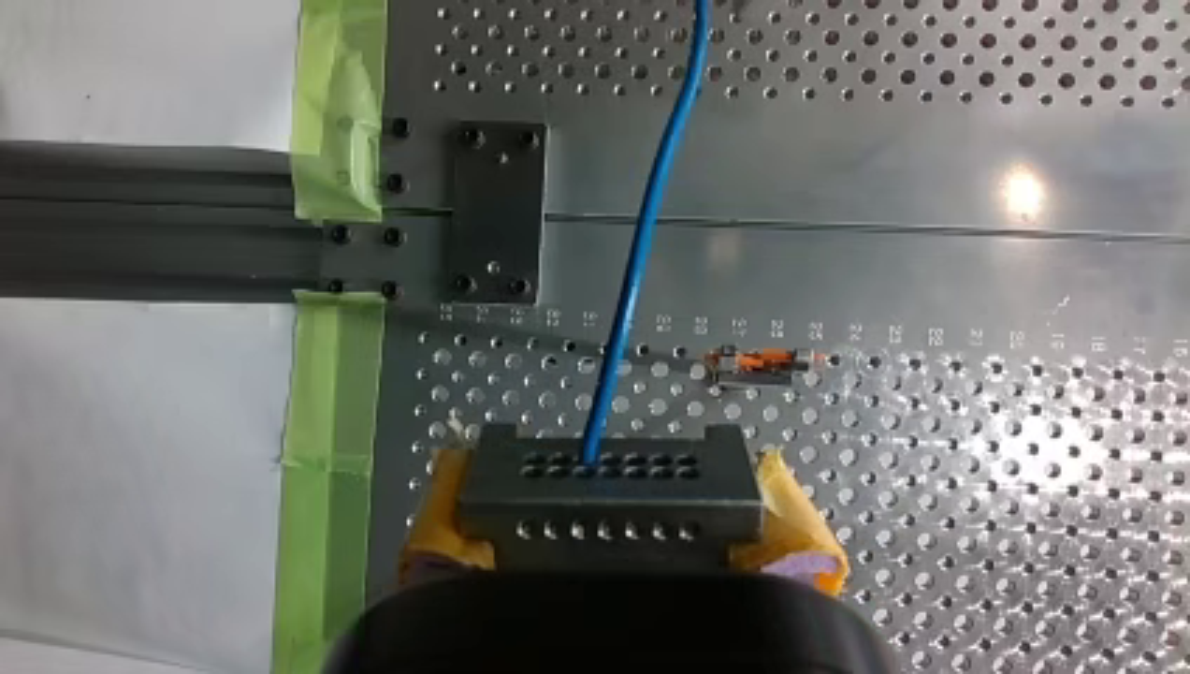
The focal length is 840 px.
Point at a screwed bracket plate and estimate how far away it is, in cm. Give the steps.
Pixel: (492, 240)
Endpoints: (491, 301), (501, 124)
Size in pixels = sqrt((501 - 491)^2 + (301 - 124)^2) = 177 px
Physical size ≈ 9.6 cm
Distance from the camera = focal length * physical size / size in pixels = 840 * 9.6 / 177 = 45.6 cm
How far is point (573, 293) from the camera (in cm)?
45.8
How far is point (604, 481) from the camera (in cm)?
11.8
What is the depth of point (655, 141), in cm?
45.7
